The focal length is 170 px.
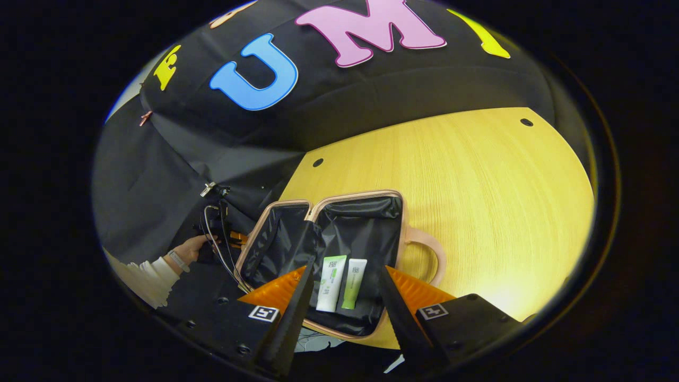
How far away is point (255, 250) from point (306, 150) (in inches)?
22.62

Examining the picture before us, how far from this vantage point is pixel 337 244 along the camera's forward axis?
14.82 inches

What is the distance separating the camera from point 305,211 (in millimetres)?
426

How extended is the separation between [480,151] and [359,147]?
1.463ft

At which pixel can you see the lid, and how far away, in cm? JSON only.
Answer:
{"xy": [276, 239], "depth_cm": 43.1}

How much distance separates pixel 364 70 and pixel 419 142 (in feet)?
1.05

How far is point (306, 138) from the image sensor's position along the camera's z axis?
710mm

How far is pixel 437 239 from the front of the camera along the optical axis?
0.960 feet

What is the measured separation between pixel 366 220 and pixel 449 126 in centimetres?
47.8

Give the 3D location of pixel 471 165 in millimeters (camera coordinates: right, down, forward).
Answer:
(340, -89, 336)

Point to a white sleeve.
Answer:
(148, 276)

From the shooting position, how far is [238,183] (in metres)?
0.76

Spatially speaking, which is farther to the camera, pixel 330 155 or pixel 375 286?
pixel 330 155

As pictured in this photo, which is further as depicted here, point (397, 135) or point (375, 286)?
point (397, 135)

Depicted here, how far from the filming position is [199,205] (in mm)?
604

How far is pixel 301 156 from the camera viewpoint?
2.852 feet

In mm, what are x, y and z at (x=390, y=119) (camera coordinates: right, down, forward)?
(194, -335, 574)

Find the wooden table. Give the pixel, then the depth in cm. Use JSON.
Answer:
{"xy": [477, 185], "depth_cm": 29.8}

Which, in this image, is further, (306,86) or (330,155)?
(330,155)

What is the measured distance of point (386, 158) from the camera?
0.52 meters

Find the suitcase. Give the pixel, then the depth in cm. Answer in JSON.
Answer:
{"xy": [366, 222], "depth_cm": 37.0}
